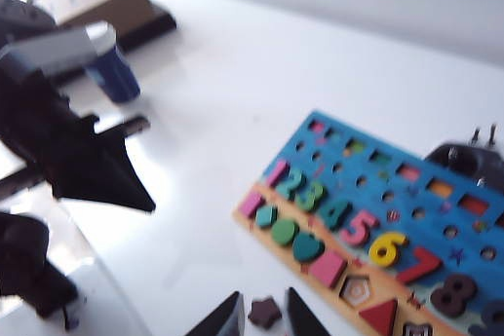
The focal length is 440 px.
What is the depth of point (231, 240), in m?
0.48
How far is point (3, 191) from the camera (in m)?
0.34
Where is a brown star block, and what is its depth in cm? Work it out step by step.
Pixel: (266, 313)
Edge pixels: (253, 300), (273, 323)
Span in pixels = √((273 − 253)² + (323 − 300)²) = 30 px
True span ≈ 2.8 cm
Distance = focal length × true span / span in pixels = 440 × 2.8 / 30 = 41.1 cm
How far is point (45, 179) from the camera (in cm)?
34.7
